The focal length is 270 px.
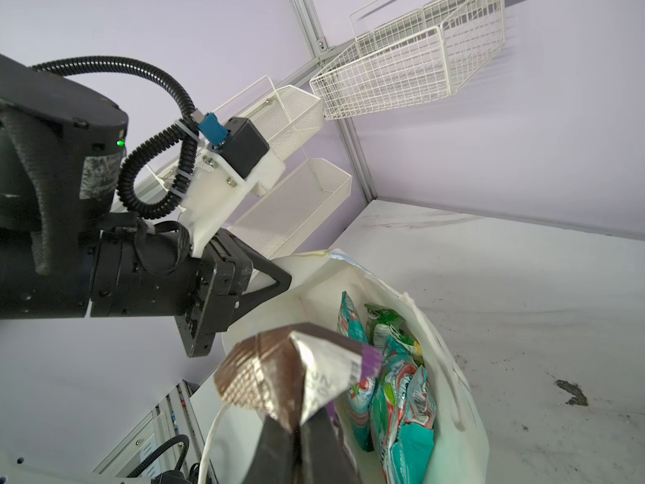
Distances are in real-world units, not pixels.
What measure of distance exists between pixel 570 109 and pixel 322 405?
0.576 meters

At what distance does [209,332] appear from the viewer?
17.7 cm

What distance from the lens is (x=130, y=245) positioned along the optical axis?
15.4cm

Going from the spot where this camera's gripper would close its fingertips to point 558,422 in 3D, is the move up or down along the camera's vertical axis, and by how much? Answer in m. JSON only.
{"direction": "down", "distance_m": 0.155}

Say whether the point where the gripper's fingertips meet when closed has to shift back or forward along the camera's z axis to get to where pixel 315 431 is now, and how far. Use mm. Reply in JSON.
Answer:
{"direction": "back", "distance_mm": 26}

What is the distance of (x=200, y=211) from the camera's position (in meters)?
0.177

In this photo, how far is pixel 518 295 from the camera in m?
0.491

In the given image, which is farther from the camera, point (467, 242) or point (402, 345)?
point (467, 242)

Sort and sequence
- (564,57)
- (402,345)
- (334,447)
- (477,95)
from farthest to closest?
(477,95) → (564,57) → (402,345) → (334,447)

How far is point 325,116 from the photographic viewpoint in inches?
21.94

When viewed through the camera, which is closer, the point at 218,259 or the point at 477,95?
the point at 218,259

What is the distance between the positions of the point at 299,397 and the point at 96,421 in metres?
0.747

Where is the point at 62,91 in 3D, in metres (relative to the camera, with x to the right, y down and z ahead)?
(-0.119, -0.065, 0.110)

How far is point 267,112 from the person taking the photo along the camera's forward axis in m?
0.595

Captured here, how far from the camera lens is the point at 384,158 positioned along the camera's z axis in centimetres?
77.5

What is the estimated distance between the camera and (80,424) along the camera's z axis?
0.524 metres

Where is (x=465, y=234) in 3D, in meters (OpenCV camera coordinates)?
(0.304, -0.016, 0.624)

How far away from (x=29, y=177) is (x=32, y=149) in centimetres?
1.3

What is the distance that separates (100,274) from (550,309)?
571mm

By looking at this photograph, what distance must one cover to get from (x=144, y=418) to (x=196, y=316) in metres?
0.655

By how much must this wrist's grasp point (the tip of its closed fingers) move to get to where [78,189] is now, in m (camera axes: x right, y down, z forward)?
(-0.097, -0.069, 0.013)

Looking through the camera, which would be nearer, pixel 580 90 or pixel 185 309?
pixel 185 309

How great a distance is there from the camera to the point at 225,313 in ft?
0.590

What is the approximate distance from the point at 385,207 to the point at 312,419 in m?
0.773

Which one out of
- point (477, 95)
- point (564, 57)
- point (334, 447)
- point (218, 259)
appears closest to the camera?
point (334, 447)

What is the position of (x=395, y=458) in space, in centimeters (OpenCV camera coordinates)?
(6.4, 18.4, 26.1)

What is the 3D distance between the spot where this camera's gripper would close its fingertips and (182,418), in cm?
64.6
